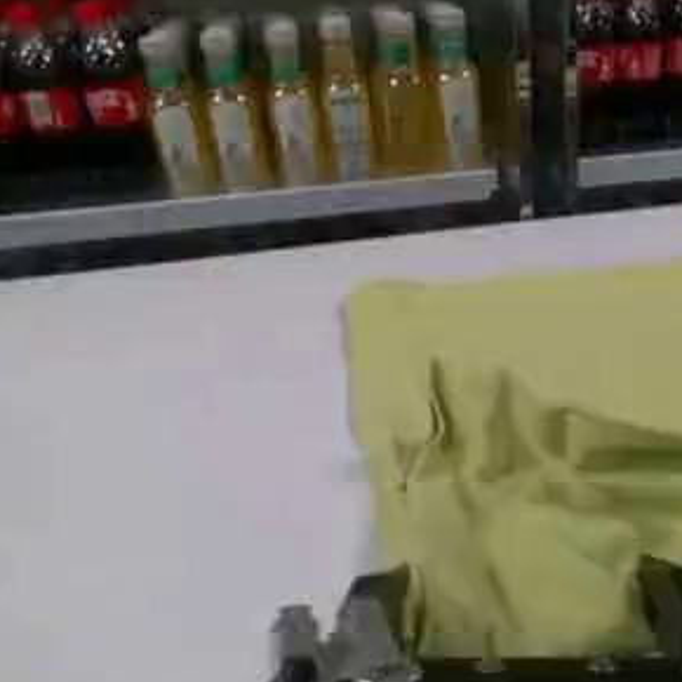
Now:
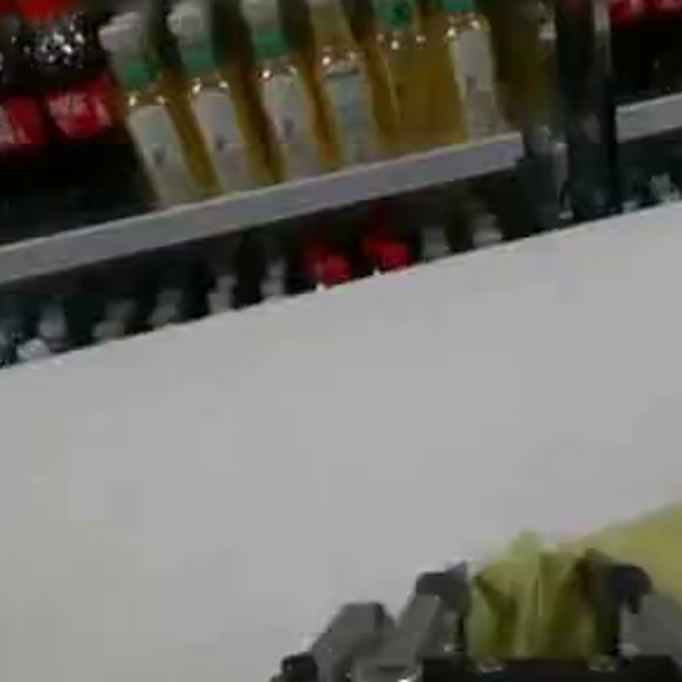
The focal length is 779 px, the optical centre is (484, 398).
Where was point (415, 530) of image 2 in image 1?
[337, 383]
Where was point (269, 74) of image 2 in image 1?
[281, 93]
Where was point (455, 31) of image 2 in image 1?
[447, 77]
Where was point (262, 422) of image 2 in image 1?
[237, 322]
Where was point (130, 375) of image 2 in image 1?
[138, 289]
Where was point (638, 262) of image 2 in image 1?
[549, 250]
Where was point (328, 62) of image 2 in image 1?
[334, 89]
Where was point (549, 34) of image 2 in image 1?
[524, 91]
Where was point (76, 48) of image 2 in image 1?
[116, 51]
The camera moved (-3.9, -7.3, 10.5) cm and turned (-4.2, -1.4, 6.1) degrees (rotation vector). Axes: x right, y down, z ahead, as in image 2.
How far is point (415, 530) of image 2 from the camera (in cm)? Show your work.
In image 1: (337, 383)
Lens distortion: small
Corrected for the turn = (337, 383) rotated by (4.2, 1.4, -6.1) degrees = (352, 341)
Parallax in y = 341 - 530 = -189 px
Pixels from centre = 341 - 398 = -57 px
Depth = (focal length * move down - pixels from centre * move ahead) / parallax = (779 * (-7.3) - (-57) * 10.5) / (-189) = (-5686.7 - (-598.5)) / (-189) = -5088.2 / (-189) = 26.9 cm
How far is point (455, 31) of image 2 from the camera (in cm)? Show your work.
In image 1: (447, 77)
Lens distortion: small
Corrected for the turn = (447, 77) rotated by (4.2, 1.4, -6.1) degrees = (427, 14)
Parallax in x = 427 - 455 = -28 px
Pixels from centre = 427 - 484 = -57 px
Depth = (focal length * move right - pixels from centre * move ahead) / parallax = (779 * (-3.9) - (-57) * 10.5) / (-28) = (-3038.1 - (-598.5)) / (-28) = -2439.6 / (-28) = 87.1 cm
